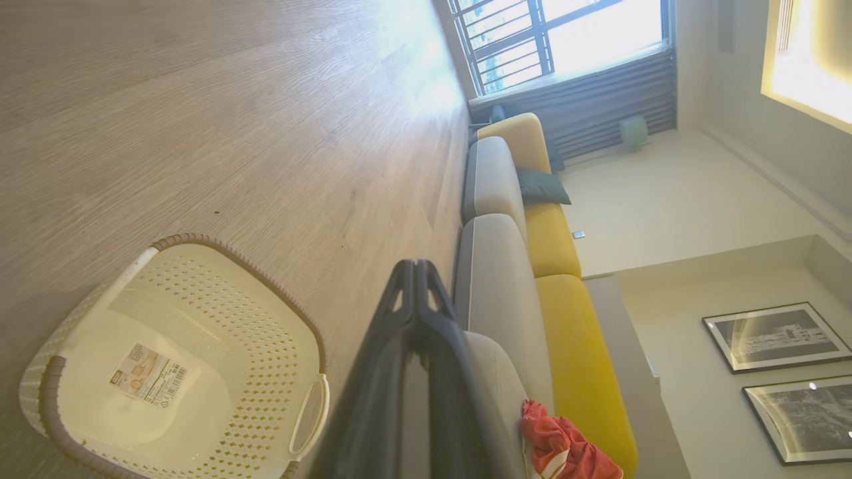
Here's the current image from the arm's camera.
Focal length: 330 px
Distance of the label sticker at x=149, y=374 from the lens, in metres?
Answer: roughly 0.396 metres
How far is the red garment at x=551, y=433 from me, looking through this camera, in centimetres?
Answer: roughly 62.8 centimetres
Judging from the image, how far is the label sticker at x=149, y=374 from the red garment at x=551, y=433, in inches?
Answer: roughly 26.7 inches
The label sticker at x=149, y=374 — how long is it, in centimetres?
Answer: roughly 7.8 centimetres
